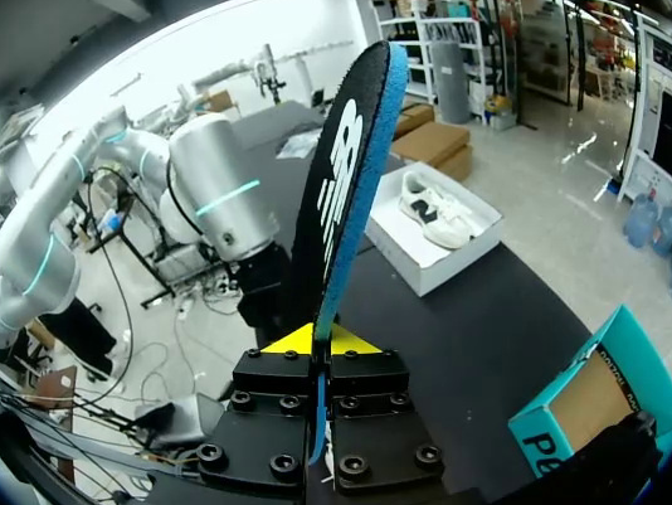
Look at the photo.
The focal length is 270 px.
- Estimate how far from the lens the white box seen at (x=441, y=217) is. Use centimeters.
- Approx. 67.9 centimeters
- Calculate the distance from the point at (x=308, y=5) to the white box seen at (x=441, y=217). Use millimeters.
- Approx. 4833 millimeters
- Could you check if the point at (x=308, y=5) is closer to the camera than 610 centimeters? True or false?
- True
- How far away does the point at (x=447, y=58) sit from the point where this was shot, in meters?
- Approx. 2.400 meters
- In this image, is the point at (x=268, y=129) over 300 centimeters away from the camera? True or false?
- False
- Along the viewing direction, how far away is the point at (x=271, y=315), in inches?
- Approx. 13.5 inches
